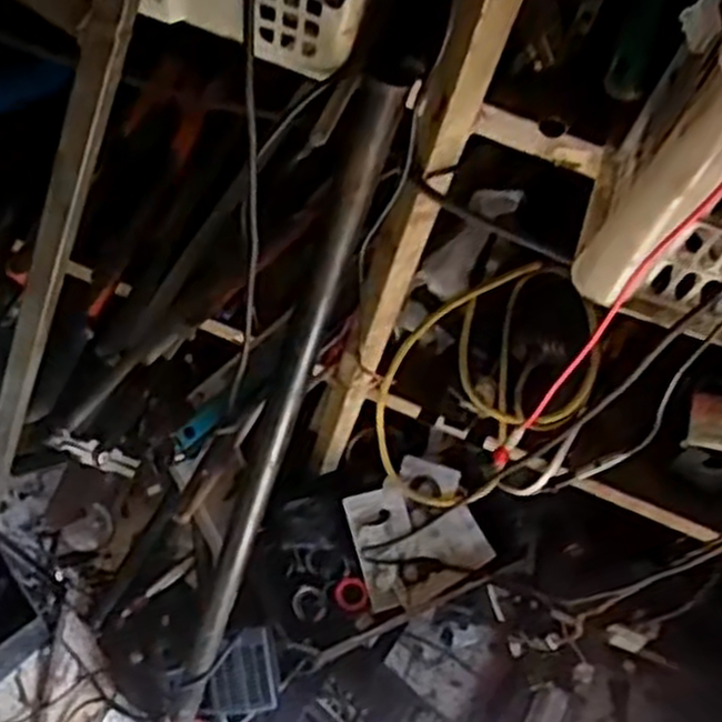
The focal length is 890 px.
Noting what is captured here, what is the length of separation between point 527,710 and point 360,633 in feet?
1.20

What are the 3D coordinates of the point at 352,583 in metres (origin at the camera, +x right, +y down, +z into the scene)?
(-0.011, 0.301, 1.176)

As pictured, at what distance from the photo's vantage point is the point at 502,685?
1.35 metres

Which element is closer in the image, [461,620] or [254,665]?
[254,665]

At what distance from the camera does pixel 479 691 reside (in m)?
1.34

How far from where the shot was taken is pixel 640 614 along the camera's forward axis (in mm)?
1300

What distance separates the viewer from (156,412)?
4.329 feet

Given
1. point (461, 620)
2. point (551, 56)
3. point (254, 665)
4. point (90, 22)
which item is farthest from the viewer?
point (461, 620)

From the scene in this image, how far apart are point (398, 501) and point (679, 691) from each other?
0.55 meters

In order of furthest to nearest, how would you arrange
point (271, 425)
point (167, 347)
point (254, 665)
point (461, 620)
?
point (461, 620)
point (254, 665)
point (167, 347)
point (271, 425)

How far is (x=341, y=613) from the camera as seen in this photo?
115.7cm

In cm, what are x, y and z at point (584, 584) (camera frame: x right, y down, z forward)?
(33.9, 34.5, 137.2)

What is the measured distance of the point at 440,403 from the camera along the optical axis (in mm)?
1007

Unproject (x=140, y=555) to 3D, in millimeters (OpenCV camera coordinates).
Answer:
(-360, 319, 1398)

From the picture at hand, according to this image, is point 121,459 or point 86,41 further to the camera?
point 121,459

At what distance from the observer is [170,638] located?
129.1 centimetres

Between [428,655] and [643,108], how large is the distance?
3.196 ft

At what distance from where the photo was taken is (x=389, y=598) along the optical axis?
3.867 feet

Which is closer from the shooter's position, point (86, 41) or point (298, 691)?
point (86, 41)

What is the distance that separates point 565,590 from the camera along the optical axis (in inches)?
54.11

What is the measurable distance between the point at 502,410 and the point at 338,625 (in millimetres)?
394

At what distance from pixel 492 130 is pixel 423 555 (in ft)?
2.28

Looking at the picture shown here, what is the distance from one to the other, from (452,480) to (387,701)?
328 mm
